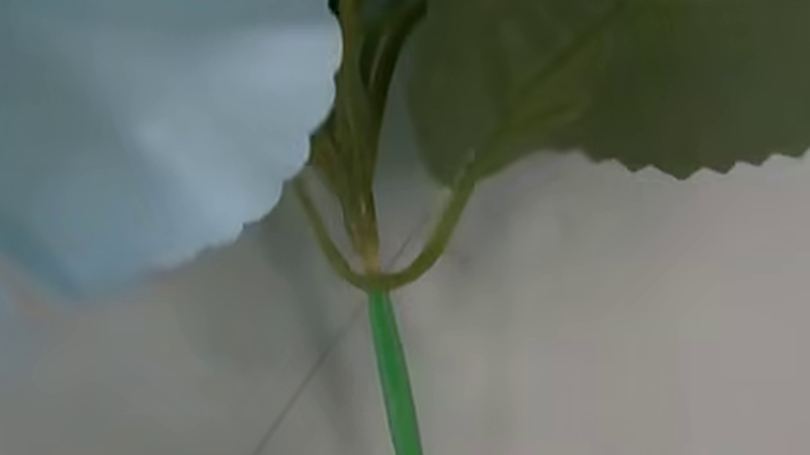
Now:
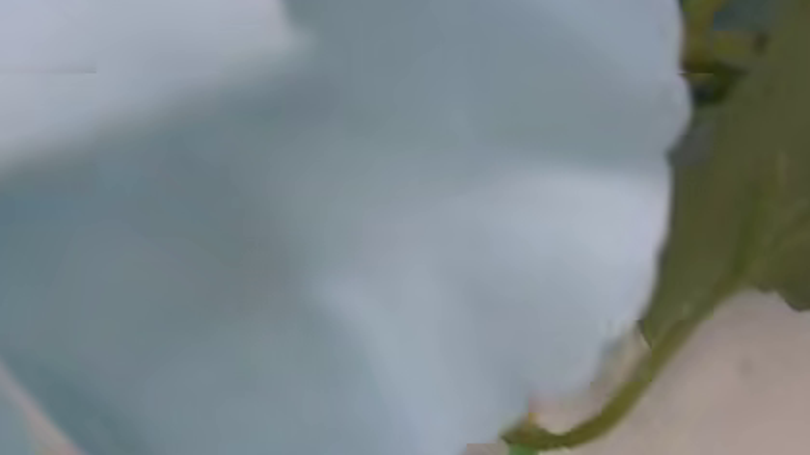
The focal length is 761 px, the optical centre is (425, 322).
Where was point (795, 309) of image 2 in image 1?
[593, 161]
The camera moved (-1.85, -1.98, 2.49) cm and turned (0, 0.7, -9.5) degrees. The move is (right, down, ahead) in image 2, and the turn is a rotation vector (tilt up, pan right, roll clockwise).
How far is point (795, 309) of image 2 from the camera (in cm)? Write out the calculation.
In image 1: (593, 161)
Lens distortion: small
Without the rotation = (593, 161) rotated by (0, -0.7, 9.5) degrees = (607, 191)
Disparity in x = 607 − 795 = -188 px
Pixels from centre = 607 − 425 = 182 px
Depth = (focal length × move right − pixels from centre × move ahead) ÷ disparity = (761 × (-1.85) − 182 × 2.49) ÷ (-188) = (-1407.85 − 453.18) ÷ (-188) = -1861.03 ÷ (-188) = 9.9 cm
